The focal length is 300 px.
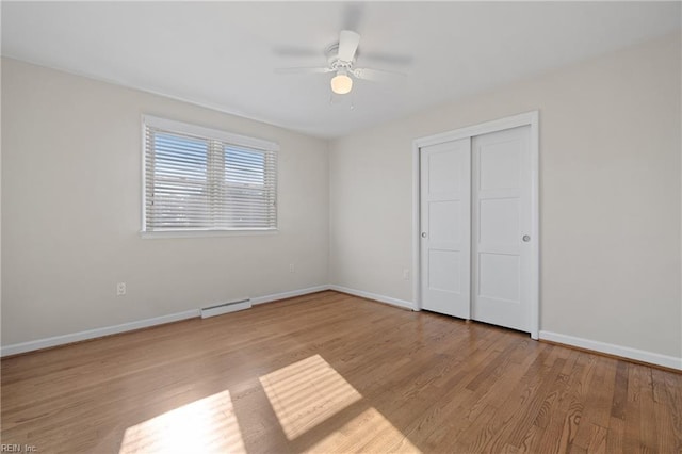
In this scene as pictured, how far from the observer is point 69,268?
283 cm

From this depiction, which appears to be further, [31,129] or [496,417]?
[31,129]

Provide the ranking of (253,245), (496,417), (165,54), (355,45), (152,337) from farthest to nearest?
(253,245)
(152,337)
(165,54)
(355,45)
(496,417)

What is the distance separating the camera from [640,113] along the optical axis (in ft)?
7.86

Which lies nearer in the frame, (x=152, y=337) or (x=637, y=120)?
(x=637, y=120)

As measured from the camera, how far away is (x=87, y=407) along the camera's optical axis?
1.83m

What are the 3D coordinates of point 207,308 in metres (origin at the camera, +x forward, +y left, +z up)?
(3.69, 1.66, -1.01)

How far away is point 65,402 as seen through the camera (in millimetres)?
1890

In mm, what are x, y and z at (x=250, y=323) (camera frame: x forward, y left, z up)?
(3412, 1033, -1107)

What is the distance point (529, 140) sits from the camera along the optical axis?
9.84 ft

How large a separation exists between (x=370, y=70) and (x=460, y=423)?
2.51 m

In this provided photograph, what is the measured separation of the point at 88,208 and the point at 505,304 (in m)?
4.38

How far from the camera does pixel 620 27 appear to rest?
2.19 m

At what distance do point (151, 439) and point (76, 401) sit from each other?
0.78 metres

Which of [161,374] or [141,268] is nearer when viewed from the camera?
[161,374]

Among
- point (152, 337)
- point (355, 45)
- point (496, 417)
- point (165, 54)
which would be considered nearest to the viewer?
point (496, 417)

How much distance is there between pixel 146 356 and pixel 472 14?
3.68m

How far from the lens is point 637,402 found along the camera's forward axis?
73.3 inches

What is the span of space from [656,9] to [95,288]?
5.12 m

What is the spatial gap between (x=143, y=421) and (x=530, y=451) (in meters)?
2.08

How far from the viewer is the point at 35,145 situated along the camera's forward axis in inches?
105

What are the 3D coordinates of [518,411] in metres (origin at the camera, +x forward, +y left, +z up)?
(1.78, -1.06, -1.11)

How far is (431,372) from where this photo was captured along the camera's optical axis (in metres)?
2.26
